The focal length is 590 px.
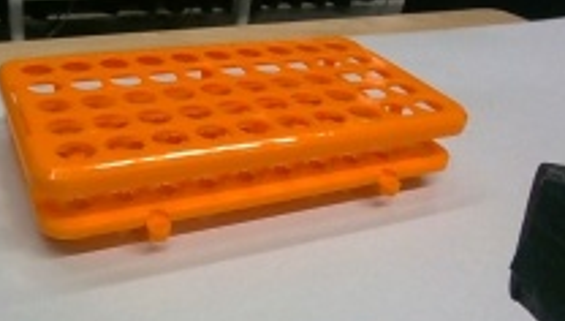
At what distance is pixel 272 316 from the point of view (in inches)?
10.10

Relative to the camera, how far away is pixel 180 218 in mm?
280

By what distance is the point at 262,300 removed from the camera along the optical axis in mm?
263

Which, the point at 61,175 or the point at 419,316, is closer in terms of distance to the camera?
the point at 61,175

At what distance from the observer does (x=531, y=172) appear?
41.1 cm

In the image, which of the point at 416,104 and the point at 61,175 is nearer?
the point at 61,175

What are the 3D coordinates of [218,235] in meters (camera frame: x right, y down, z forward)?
(-0.033, 0.038, 0.296)

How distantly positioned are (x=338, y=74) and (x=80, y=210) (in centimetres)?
18.8

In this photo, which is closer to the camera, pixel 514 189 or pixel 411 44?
pixel 514 189

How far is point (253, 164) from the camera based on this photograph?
0.949 feet

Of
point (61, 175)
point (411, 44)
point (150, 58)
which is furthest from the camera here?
point (411, 44)

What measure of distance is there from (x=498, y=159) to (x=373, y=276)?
0.557ft

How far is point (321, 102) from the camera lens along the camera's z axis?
1.105 ft

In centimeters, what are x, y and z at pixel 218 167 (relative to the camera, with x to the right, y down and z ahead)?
(-3.1, 0.3, 27.8)

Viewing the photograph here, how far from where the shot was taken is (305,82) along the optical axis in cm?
35.4

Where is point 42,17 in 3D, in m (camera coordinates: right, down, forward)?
(-0.904, -0.541, 2.105)

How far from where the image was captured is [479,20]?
76.8 centimetres

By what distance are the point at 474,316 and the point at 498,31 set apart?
0.46 m

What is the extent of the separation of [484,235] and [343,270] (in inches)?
3.65

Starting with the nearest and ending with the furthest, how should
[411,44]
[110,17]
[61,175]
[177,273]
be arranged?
[61,175] → [177,273] → [411,44] → [110,17]

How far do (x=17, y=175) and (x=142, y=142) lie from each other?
9.0cm

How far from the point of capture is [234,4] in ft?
6.51

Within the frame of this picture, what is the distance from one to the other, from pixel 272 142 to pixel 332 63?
4.80 inches
